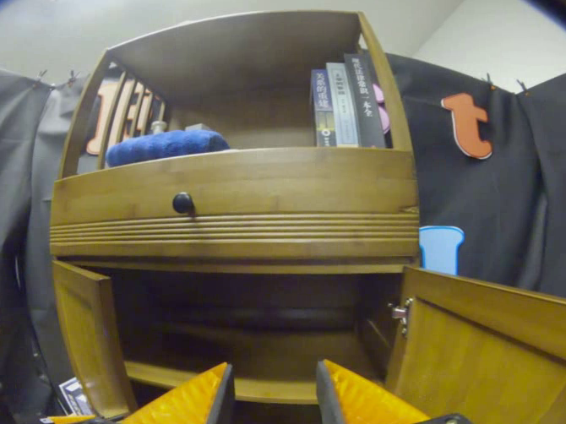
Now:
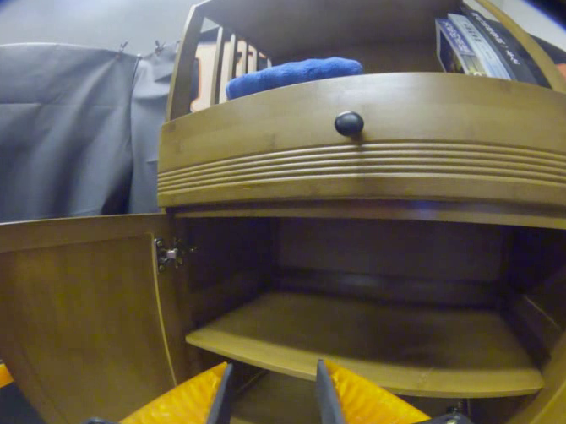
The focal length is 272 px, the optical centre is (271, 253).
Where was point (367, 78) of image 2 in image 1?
[209, 156]
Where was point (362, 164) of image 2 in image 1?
[194, 232]
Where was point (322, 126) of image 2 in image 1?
[167, 201]
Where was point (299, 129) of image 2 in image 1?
[152, 202]
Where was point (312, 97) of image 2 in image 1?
[165, 173]
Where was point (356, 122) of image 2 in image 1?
[188, 201]
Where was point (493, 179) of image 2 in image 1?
[292, 240]
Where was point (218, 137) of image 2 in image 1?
[95, 201]
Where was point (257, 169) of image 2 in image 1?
[122, 232]
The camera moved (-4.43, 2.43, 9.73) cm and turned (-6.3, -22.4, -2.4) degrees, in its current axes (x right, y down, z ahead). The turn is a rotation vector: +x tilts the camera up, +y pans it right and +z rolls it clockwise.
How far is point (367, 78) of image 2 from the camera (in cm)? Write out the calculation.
Same point in image 1: (209, 156)
Lens distortion: too large to triangulate
Depth ≈ 19.8 cm
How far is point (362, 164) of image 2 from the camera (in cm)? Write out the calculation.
Same point in image 1: (194, 232)
Lens distortion: too large to triangulate
Depth ≈ 21.4 cm
